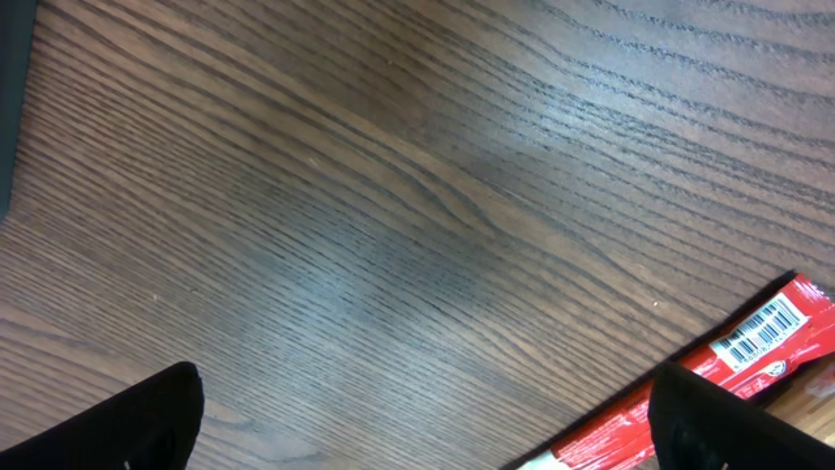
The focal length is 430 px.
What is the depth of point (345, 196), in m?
0.167
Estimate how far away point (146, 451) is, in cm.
8.0
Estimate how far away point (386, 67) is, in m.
0.149
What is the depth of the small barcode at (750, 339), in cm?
15.9
